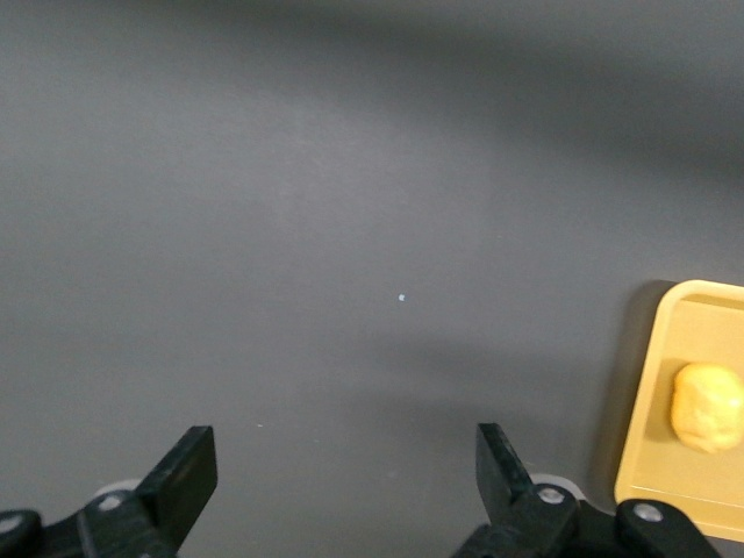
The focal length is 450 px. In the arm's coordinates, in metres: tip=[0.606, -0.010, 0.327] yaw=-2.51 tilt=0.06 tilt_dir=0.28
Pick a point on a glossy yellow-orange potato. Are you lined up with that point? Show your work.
Glossy yellow-orange potato: pixel (709, 390)
Spot straight below the gripper: (383, 319)
Error right in the image ≈ 0.322 m
Error up in the image ≈ -0.070 m
Image right, in the arm's axes = (cos(yaw), sin(yaw)) = (cos(-2.51), sin(-2.51)) = (-0.807, -0.590)
Image up, in the arm's axes = (-sin(yaw), cos(yaw)) = (0.590, -0.807)
Move = error right * image right + error up * image up = 0.322 * (-0.807, -0.590) + (-0.070) * (0.590, -0.807) = (-0.301, -0.133) m
Target = tip + move = (0.606, -0.010) + (-0.301, -0.133) = (0.305, -0.143) m
Distance to move = sqrt((-0.301)^2 + (-0.133)^2) = 0.329 m
Lined up (within 0.02 m)? 0.329 >= 0.02, so no
